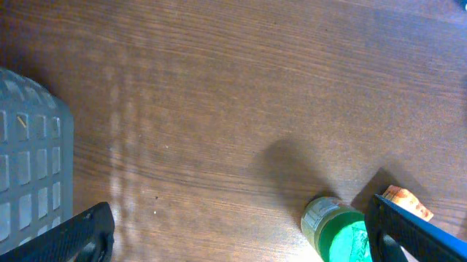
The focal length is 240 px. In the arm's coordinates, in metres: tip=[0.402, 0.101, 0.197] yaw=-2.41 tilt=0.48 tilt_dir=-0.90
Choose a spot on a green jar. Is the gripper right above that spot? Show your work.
Green jar: pixel (333, 222)
Where the gripper would land: (228, 161)
Gap right in the image ≈ 0.106 m
Gap up in the image ≈ -0.054 m
Image right, in the arm's axes = (cos(yaw), sin(yaw)) = (cos(-2.41), sin(-2.41)) = (-0.744, -0.668)
Image up, in the arm's axes = (-sin(yaw), cos(yaw)) = (0.668, -0.744)
Move = gap right × image right + gap up × image up = 0.106 × (-0.744, -0.668) + (-0.054) × (0.668, -0.744) = (-0.115, -0.031) m
New position = tip + move = (0.402, 0.101) + (-0.115, -0.031) = (0.287, 0.070) m
Distance to move = √((-0.115)² + (-0.031)²) = 0.119 m
Lined up (within 0.02 m)? 0.119 ≥ 0.02, so no
